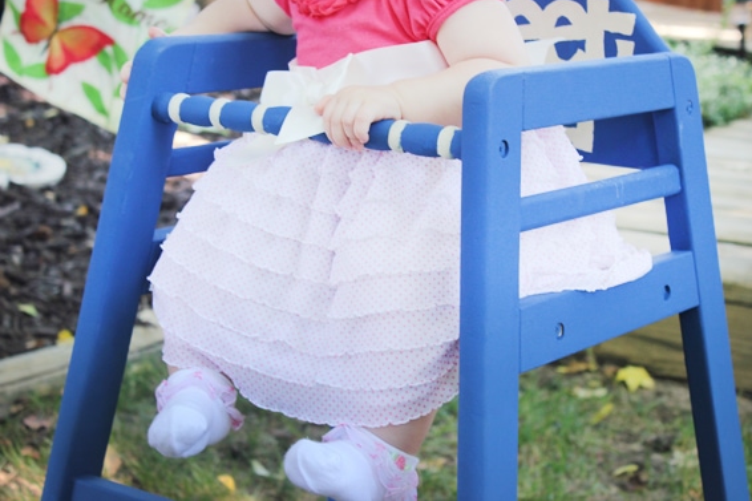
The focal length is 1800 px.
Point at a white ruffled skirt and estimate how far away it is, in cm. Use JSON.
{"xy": [350, 277], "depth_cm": 149.0}
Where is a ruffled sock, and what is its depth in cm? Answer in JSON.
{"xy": [193, 412], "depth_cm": 150.7}
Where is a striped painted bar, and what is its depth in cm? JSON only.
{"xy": [277, 114], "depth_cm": 151.0}
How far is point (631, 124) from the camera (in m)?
1.653
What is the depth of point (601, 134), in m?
1.693
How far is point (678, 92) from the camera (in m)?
1.595
